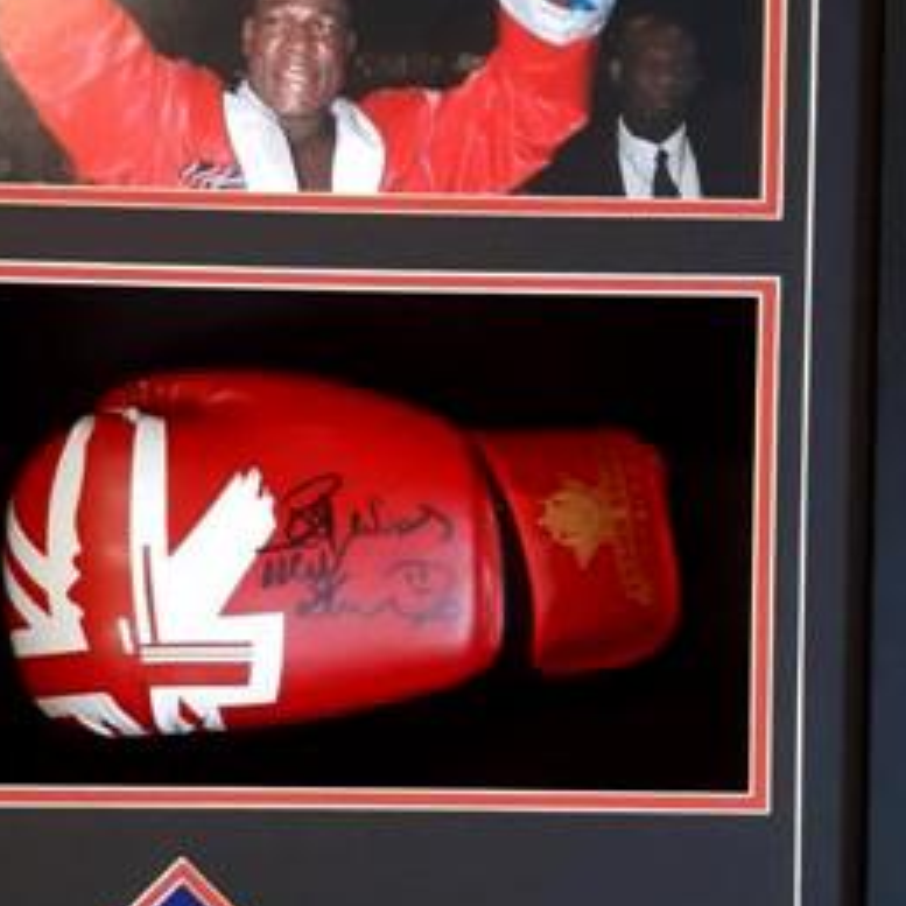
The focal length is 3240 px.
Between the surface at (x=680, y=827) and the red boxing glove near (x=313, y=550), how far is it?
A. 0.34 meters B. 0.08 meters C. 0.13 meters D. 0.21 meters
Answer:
D
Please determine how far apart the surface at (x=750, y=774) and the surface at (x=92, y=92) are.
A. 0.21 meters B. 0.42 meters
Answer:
B
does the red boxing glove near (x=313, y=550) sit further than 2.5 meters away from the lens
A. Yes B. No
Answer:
B
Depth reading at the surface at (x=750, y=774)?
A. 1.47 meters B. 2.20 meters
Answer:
A
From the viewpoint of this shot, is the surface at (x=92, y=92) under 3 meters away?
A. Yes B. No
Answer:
A
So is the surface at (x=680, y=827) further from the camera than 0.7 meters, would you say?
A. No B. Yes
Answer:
B
